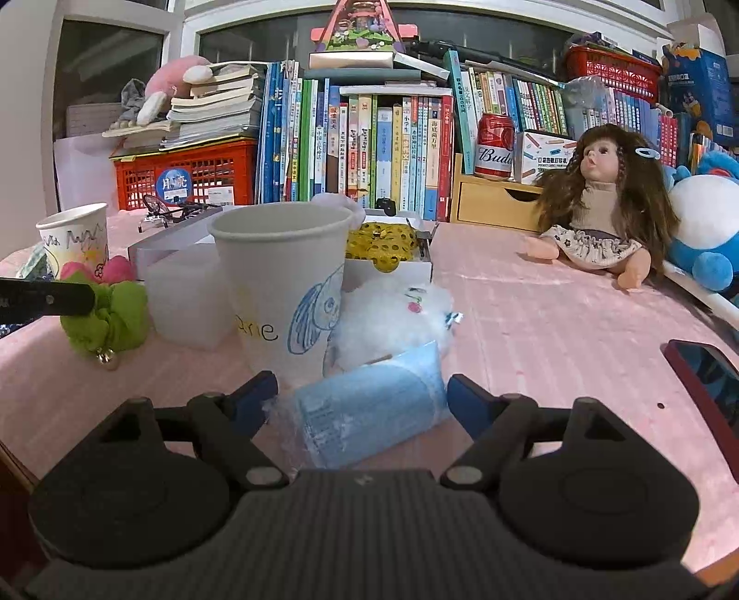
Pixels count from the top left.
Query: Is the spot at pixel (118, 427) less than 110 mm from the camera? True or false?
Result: true
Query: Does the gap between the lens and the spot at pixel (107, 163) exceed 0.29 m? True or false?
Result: true
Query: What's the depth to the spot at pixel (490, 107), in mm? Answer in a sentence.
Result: The distance from the camera to the spot at pixel (490, 107) is 551 mm.
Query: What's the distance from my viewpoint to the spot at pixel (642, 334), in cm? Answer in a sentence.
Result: From where the picture was taken, the spot at pixel (642, 334) is about 24.2 cm away.
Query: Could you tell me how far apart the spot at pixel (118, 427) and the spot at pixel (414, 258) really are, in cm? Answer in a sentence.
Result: The 3D distance between the spot at pixel (118, 427) and the spot at pixel (414, 258) comes to 26.0 cm.
